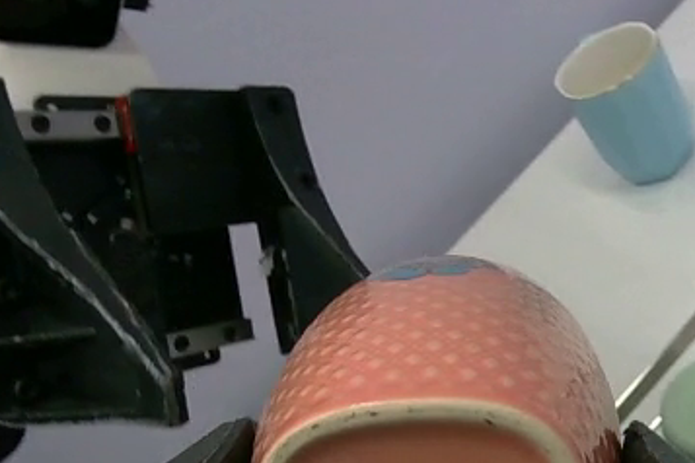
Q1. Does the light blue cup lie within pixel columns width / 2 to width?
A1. yes

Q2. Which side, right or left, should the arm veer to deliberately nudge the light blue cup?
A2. right

